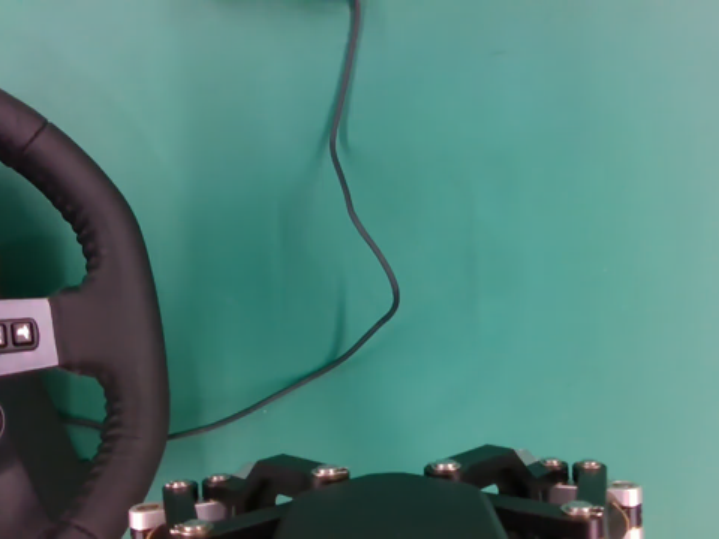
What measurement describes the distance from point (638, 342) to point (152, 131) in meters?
0.352

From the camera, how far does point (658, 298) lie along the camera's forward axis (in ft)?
1.459

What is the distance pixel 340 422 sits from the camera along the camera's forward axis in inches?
17.76

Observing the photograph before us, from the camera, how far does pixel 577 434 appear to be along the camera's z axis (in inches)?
17.58

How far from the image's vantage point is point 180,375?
45.4 cm

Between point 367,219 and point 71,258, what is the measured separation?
0.197 meters

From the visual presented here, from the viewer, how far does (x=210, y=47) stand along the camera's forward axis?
45.3 centimetres

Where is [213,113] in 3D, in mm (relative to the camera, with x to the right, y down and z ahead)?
(-96, -103, 453)

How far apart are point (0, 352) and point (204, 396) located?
14.8cm

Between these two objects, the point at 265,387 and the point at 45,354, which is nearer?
the point at 45,354

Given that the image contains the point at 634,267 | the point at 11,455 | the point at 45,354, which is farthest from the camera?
the point at 634,267

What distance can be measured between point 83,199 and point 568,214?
0.296 m

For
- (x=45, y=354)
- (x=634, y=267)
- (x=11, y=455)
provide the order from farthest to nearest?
(x=634, y=267) > (x=11, y=455) > (x=45, y=354)

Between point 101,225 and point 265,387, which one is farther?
point 265,387

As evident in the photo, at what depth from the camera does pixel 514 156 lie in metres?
0.448

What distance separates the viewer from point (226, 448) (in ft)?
1.480

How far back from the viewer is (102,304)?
35.2 cm

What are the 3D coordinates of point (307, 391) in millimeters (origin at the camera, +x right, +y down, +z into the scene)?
(-34, 81, 452)

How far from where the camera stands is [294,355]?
1.484ft

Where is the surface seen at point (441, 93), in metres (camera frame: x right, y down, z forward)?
(0.054, -0.117, 0.450)

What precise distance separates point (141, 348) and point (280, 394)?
4.79 inches

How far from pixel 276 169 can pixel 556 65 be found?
7.83 inches
